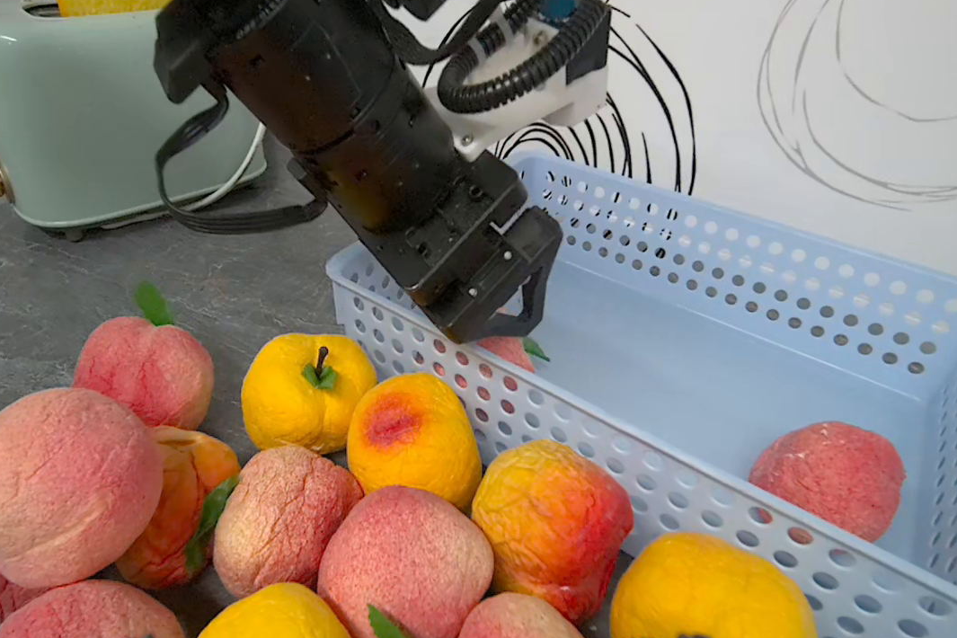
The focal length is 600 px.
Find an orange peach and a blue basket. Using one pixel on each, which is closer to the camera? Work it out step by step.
Orange peach: at (550, 509), depth ≈ 24.9 cm
Blue basket: at (723, 330), depth ≈ 45.7 cm
Comparison: 24.9 < 45.7
Closer: orange peach
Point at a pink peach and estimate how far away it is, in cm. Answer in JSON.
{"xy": [142, 363], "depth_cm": 31.9}
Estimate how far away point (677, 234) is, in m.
0.463
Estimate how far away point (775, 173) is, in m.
0.513
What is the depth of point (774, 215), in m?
0.523
